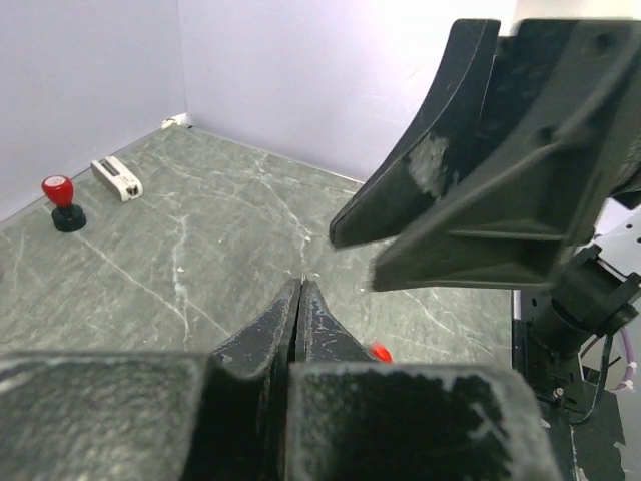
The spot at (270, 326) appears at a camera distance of 9.8 centimetres.
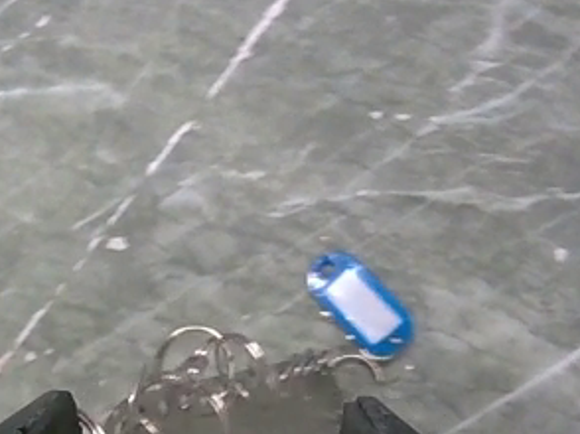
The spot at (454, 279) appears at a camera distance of 29.9 centimetres.
